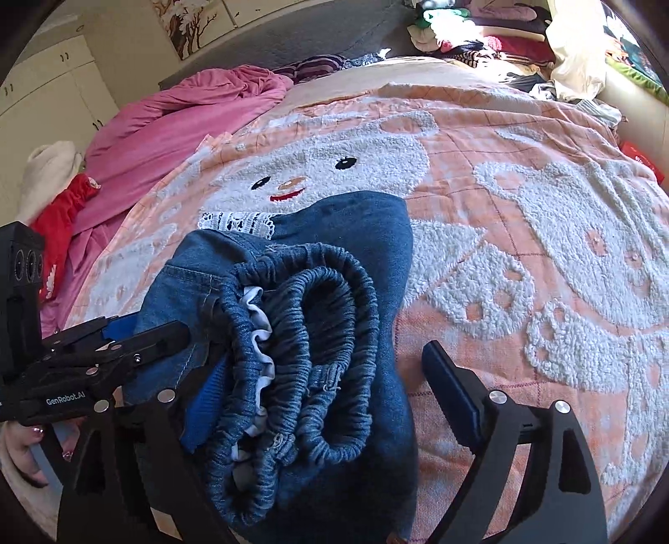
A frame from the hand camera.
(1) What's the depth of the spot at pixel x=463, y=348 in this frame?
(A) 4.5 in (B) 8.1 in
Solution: A
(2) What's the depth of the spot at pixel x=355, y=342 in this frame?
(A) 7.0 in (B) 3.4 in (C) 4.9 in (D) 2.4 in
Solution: B
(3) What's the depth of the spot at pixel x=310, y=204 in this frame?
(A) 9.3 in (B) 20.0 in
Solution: A
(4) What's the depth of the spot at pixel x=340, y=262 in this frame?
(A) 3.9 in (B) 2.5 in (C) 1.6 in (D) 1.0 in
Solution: A
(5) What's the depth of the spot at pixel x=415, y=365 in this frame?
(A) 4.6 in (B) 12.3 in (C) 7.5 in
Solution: A
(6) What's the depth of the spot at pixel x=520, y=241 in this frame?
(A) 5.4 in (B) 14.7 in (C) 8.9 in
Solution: A
